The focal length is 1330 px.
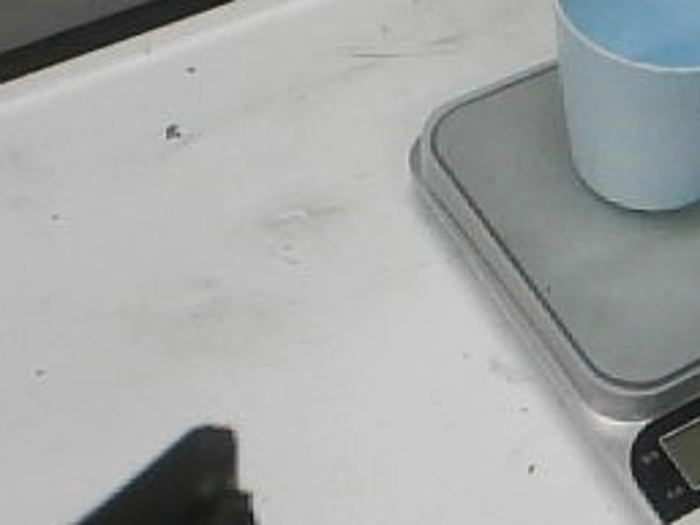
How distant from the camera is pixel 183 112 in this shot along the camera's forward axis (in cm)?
56.0

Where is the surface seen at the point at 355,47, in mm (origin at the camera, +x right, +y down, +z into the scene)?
(2, -92, 576)

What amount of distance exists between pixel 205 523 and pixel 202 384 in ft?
1.223

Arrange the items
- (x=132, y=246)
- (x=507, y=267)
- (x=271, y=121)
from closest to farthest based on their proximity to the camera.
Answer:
(x=507, y=267) → (x=132, y=246) → (x=271, y=121)

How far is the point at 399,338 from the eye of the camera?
48.1cm

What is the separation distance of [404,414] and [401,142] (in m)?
0.127

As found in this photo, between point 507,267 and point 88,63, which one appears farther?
point 88,63

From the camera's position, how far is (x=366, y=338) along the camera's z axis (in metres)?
0.483

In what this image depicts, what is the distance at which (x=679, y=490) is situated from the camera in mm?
410

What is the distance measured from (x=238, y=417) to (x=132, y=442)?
0.035 meters

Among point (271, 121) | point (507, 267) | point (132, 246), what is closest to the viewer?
point (507, 267)

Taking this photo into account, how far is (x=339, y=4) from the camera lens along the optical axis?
593 mm

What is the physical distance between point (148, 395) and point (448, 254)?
11.8 centimetres

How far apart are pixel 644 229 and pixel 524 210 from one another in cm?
4.2

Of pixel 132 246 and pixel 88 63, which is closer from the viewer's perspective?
pixel 132 246

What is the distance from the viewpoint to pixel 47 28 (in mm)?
580

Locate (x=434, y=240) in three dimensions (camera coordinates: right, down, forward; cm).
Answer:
(3.2, -0.8, 50.7)

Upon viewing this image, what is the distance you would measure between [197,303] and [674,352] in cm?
17.6

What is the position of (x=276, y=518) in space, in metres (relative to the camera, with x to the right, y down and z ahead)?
(-0.023, 0.082, 0.442)

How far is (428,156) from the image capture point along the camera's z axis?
485 mm

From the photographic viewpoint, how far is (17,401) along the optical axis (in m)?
0.481

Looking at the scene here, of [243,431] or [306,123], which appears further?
[306,123]

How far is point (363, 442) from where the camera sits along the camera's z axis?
45.6 centimetres
